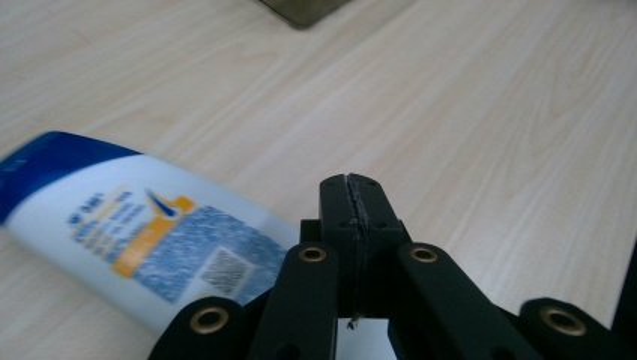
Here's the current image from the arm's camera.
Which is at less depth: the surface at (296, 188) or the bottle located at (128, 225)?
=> the bottle located at (128, 225)
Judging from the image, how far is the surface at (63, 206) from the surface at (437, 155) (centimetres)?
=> roughly 18.3 cm
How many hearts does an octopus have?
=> An octopus has three hearts.
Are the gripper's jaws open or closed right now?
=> Closed
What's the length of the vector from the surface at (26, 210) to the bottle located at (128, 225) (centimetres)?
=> roughly 4.1 cm
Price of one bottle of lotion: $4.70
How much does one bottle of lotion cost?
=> One bottle of lotion costs $4.70.
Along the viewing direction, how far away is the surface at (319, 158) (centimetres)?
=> roughly 18.2 cm
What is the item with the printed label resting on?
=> A light wood-grain surface
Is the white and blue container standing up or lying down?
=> Lying down
